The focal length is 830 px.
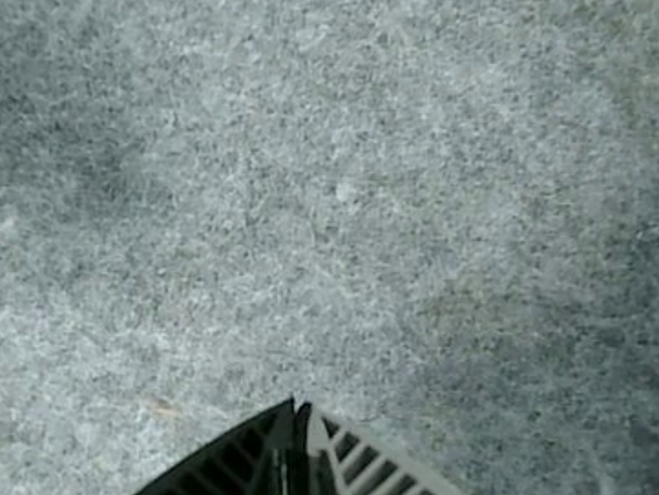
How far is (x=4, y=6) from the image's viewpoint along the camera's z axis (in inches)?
6.15

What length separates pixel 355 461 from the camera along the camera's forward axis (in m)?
0.107

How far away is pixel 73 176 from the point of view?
162mm

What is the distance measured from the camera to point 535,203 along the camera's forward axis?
167mm

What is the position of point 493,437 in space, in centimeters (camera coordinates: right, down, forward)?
(3.5, 4.0, 17.4)

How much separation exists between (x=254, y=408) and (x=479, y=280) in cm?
5.3

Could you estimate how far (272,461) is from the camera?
0.115m

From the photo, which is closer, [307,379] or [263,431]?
[263,431]

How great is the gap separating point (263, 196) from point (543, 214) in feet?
0.184

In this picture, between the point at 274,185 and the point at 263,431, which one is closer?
the point at 263,431

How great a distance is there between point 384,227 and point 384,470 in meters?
0.068

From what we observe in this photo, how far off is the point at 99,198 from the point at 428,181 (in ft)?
0.212

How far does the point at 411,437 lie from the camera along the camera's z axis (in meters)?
0.172

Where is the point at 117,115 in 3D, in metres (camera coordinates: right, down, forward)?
(-0.041, -0.025, 0.161)

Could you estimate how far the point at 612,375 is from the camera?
17.3cm

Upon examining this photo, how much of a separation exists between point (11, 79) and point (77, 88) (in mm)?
12

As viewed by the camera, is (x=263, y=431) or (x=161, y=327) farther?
(x=161, y=327)

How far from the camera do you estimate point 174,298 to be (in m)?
0.165

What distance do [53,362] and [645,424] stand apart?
12.4cm

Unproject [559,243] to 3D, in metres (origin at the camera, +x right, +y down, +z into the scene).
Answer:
(0.047, -0.001, 0.168)

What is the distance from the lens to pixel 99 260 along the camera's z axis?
164 mm
